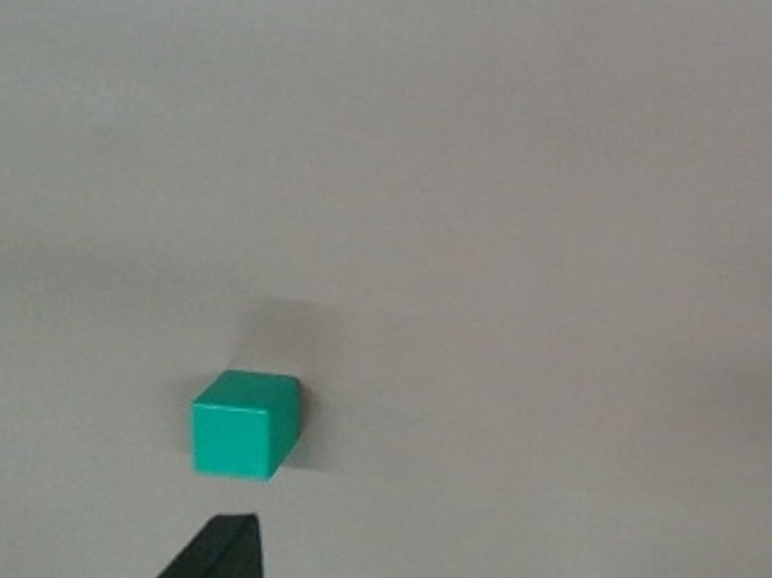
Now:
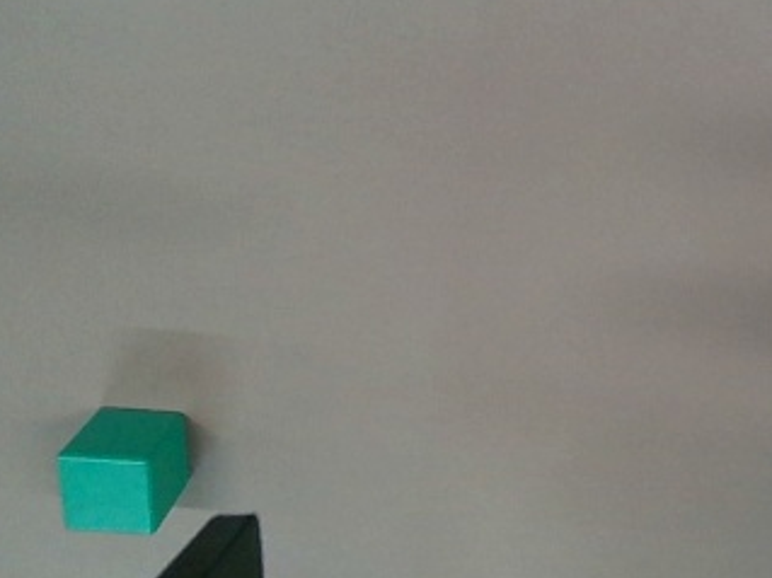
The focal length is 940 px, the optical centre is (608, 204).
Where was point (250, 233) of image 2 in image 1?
[365, 212]
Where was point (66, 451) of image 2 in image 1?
[198, 400]
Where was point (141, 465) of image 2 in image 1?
[263, 414]
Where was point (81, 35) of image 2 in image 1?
[235, 37]
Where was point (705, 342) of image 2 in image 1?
[765, 321]
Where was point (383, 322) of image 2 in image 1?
[476, 297]
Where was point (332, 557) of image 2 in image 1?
[420, 521]
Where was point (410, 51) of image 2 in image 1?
[509, 53]
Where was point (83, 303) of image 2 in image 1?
[218, 273]
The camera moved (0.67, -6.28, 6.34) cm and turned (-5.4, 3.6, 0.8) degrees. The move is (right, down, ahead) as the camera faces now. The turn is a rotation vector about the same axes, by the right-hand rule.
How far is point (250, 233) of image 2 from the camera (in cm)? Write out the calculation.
In image 1: (365, 212)
Lens distortion: small
With the camera's turn undone = (365, 212) rotated by (5.4, -3.6, -0.8) degrees = (299, 126)
Shift in y = 126 - 233 = -107 px
Pixels from centre = 126 - 204 = -78 px
Depth = (focal length * move down - pixels from centre * move ahead) / shift = (940 * (-6.28) - (-78) * 6.34) / (-107) = (-5903.2 - (-494.52)) / (-107) = -5408.68 / (-107) = 50.5 cm
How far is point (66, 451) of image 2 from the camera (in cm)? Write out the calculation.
In image 1: (198, 400)
Lens distortion: small
With the camera's turn undone = (198, 400) rotated by (5.4, -3.6, -0.8) degrees = (135, 320)
Shift in y = 320 - 451 = -131 px
Pixels from centre = 320 - 204 = 116 px
Depth = (focal length * move down - pixels from centre * move ahead) / shift = (940 * (-6.28) - 116 * 6.34) / (-131) = (-5903.2 - 735.44) / (-131) = -6638.64 / (-131) = 50.7 cm
